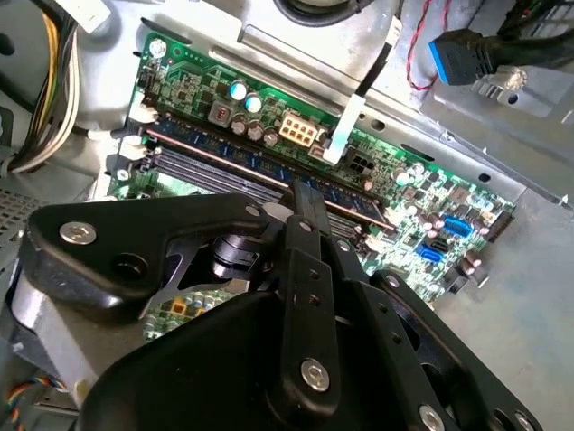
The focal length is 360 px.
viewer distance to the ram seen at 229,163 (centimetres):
17
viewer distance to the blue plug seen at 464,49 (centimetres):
15
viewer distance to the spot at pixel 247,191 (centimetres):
21
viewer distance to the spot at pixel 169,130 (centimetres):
17
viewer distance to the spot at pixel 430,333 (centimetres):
10
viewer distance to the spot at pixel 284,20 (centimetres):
19
